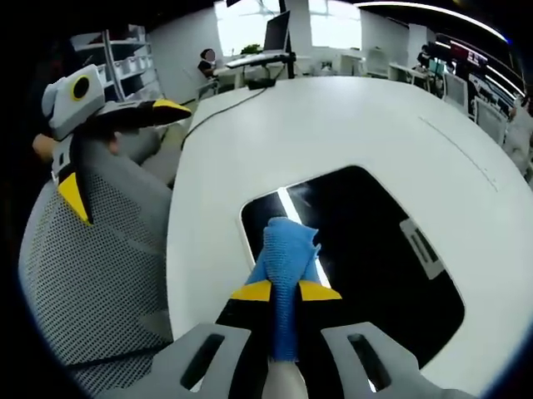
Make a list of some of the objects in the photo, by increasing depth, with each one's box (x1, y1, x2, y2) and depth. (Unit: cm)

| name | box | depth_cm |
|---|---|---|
| black glass panel | [242, 166, 465, 367] | 13.0 |
| white keyboard | [226, 52, 291, 69] | 54.9 |
| white desk | [213, 66, 255, 89] | 148.0 |
| gray mesh chair | [196, 79, 220, 102] | 180.0 |

